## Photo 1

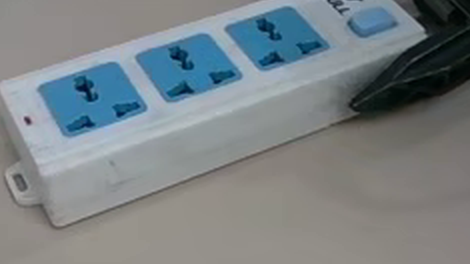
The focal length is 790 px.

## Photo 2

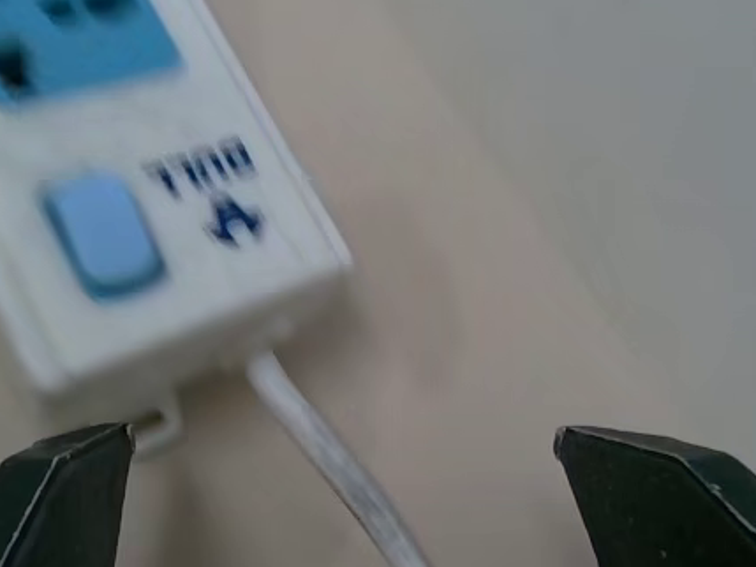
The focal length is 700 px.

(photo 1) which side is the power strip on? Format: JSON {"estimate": "left"}
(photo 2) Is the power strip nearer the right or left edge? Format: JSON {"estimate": "left"}
